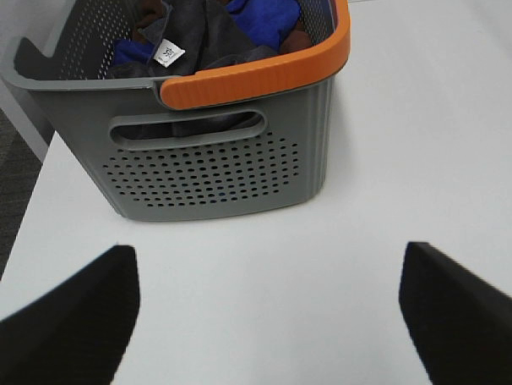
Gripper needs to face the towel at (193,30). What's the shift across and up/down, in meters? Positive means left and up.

(0.079, 0.045)

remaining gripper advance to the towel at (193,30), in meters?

0.390

